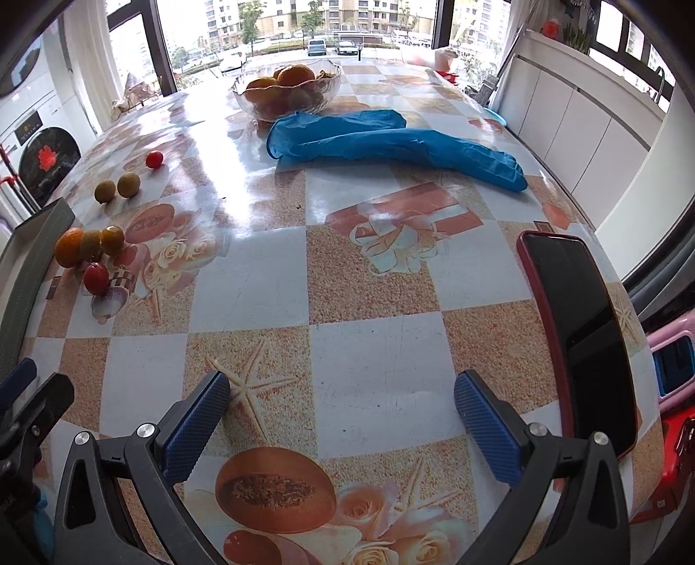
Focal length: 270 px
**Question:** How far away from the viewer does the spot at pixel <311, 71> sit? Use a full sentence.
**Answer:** The image puts the spot at pixel <311, 71> at a depth of 205 mm.

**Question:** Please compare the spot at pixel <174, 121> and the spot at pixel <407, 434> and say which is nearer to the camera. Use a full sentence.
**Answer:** Comparing how far the spot at pixel <174, 121> and the spot at pixel <407, 434> are from the camera, the nearer is the spot at pixel <407, 434>.

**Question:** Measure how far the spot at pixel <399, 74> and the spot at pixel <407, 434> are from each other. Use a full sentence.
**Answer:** Going straight from the spot at pixel <399, 74> to the spot at pixel <407, 434> covers 527 mm.

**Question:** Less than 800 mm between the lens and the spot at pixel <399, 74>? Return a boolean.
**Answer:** true

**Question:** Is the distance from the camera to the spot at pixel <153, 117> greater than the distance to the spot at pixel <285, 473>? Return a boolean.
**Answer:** true

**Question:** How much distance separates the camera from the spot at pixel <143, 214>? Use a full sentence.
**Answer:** Looking through the camera, the spot at pixel <143, 214> is about 176 mm away.

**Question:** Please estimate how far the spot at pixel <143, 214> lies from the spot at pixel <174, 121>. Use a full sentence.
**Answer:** Taking depth into account, the spot at pixel <143, 214> and the spot at pixel <174, 121> are 245 mm apart.

